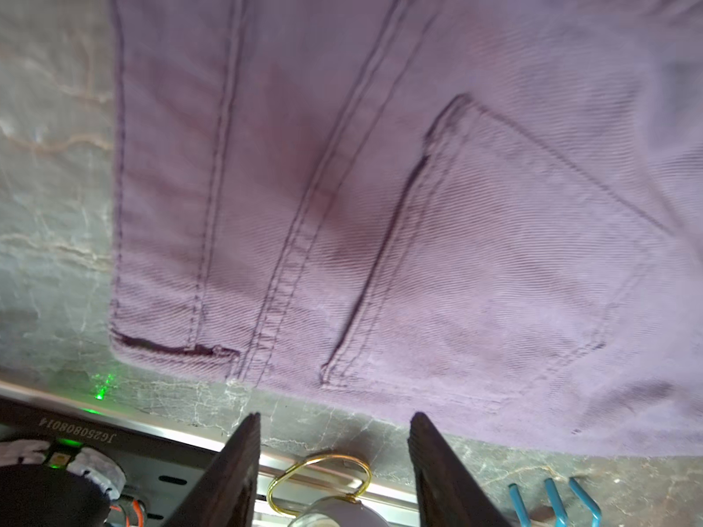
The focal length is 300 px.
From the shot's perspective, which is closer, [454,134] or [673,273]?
[454,134]

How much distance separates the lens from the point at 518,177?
0.119 m

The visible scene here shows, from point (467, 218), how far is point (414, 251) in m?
0.024

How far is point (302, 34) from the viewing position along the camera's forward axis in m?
0.088

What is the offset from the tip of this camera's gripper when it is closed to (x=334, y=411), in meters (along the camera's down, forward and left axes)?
(0.031, 0.080, 0.005)

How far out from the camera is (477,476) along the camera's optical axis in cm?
23.4

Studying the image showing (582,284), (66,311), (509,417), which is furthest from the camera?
(509,417)

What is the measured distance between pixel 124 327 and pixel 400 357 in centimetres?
13.0

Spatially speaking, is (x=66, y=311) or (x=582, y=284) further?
(x=582, y=284)

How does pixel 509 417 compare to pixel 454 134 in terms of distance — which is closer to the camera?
pixel 454 134

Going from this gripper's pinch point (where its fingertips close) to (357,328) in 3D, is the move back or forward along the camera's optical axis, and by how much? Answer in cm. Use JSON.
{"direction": "forward", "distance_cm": 5.0}

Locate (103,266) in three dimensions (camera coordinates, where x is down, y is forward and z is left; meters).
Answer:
(0.001, 0.112, 0.098)

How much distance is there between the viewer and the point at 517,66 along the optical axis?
0.330 ft

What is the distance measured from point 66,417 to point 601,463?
0.380 m

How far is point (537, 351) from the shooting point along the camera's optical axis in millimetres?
166

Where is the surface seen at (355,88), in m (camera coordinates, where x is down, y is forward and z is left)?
(-0.054, 0.097, -0.001)

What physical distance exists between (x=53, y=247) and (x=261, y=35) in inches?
4.13

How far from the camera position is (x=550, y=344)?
16.4 cm

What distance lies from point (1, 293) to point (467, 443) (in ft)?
0.859

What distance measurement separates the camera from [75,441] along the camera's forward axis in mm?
142

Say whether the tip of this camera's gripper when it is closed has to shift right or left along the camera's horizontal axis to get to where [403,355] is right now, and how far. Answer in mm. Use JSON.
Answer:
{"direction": "right", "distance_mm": 33}

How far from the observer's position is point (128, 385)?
14.3cm

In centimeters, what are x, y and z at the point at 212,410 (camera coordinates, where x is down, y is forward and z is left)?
(7.9, 16.7, 8.0)

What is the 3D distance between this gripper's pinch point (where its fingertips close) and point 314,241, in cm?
6.5

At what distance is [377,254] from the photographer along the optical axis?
12.7cm

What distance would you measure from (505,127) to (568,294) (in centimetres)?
8.8

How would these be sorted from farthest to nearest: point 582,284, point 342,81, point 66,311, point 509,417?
point 509,417
point 582,284
point 66,311
point 342,81
